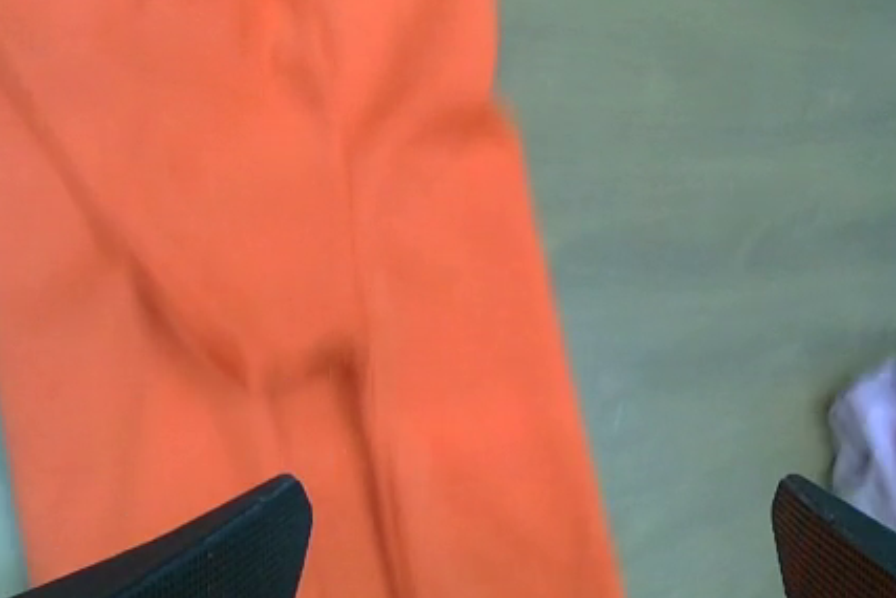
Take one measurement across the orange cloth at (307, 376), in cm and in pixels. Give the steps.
Physical size ≈ 23.3 cm
Opposite edges: (7, 437), (556, 327)
Size in the image = √((556 − 7)² + (437 − 327)²) = 560 px
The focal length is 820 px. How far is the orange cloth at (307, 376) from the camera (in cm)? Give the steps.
Depth = focal length × physical size / size in the image = 820 × 23.3 / 560 = 34.1 cm
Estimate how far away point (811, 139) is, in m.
0.53
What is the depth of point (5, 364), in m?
0.29
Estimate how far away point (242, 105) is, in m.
0.35
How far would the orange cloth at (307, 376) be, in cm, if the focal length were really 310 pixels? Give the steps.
Depth = focal length × physical size / size in the image = 310 × 23.3 / 560 = 12.9 cm
